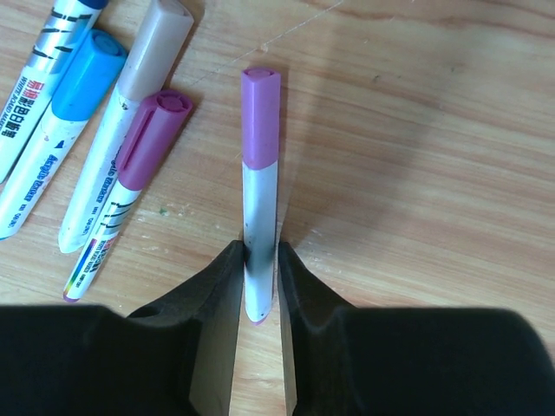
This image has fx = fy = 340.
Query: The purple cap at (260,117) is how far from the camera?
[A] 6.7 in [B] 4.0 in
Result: [B] 4.0 in
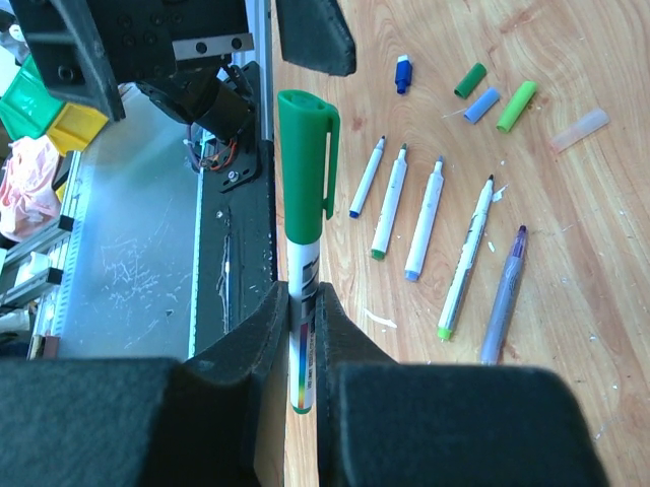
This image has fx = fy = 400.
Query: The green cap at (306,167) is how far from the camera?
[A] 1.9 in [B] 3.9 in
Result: [B] 3.9 in
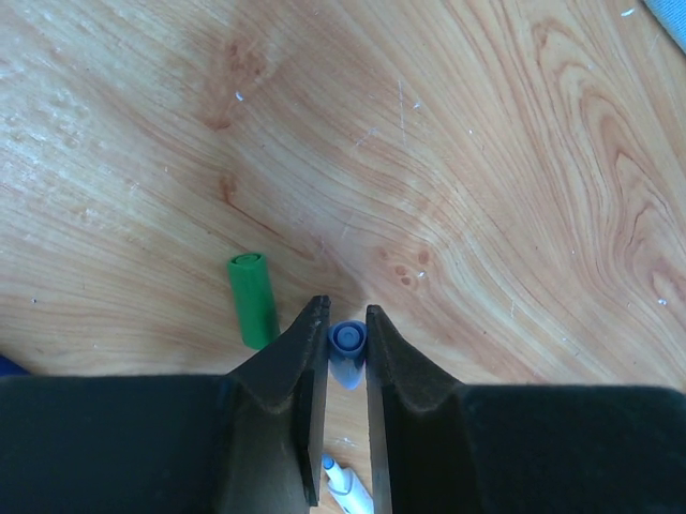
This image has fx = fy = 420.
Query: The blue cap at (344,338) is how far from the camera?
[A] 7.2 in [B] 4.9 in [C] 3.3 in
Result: [B] 4.9 in
